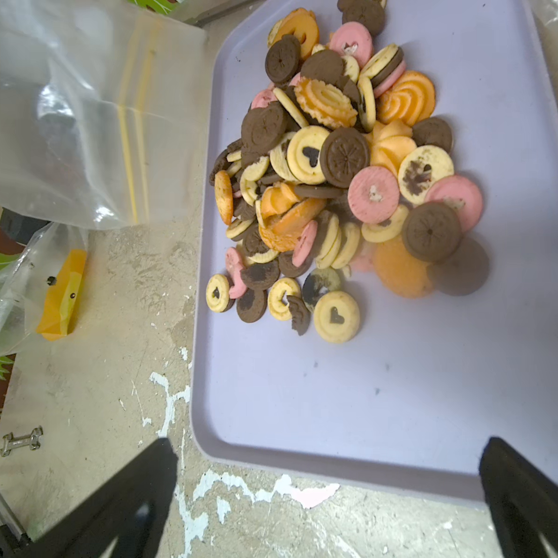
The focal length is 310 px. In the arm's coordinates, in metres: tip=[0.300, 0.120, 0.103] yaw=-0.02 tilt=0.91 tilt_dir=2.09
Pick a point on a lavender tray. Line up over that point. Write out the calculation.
Lavender tray: at (414, 386)
Where the gripper would land: (420, 423)
Error right in the image ~ -0.001 m
Error up in the image ~ 0.018 m
Image right, in the arm's axes = (cos(yaw), sin(yaw)) = (cos(-0.02), sin(-0.02)) = (1.000, -0.020)
Image up, in the arm's axes = (-sin(yaw), cos(yaw)) = (0.020, 1.000)
Move = error right * image right + error up * image up = -0.001 * (1.000, -0.020) + 0.018 * (0.020, 1.000) = (-0.001, 0.018) m
Goal = tip + move = (0.300, 0.120) + (-0.001, 0.018) = (0.299, 0.138) m
Length of the move = sqrt((-0.001)**2 + 0.018**2) = 0.018 m
Lined up to begin with (within 0.02 m)? 0.018 < 0.02, so yes
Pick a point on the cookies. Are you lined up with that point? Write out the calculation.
Cookies: at (340, 169)
Where the gripper would land: (420, 423)
Error right in the image ~ -0.024 m
Error up in the image ~ 0.130 m
Image right, in the arm's axes = (cos(yaw), sin(yaw)) = (cos(-0.02), sin(-0.02)) = (1.000, -0.020)
Image up, in the arm's axes = (-sin(yaw), cos(yaw)) = (0.020, 1.000)
Move = error right * image right + error up * image up = -0.024 * (1.000, -0.020) + 0.130 * (0.020, 1.000) = (-0.021, 0.130) m
Goal = tip + move = (0.300, 0.120) + (-0.021, 0.130) = (0.279, 0.250) m
Length of the move = sqrt((-0.021)**2 + 0.130**2) = 0.132 m
Lined up (within 0.02 m)? 0.132 >= 0.02, so no
